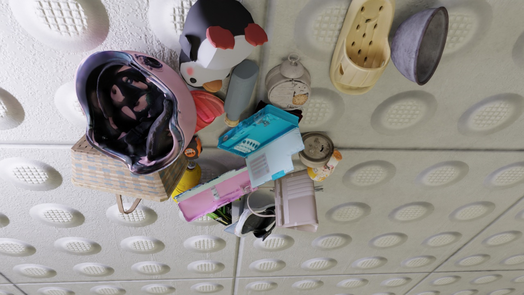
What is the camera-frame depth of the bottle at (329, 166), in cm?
106.0
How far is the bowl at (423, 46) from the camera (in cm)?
72.9
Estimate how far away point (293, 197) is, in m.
1.067
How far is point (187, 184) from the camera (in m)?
1.035
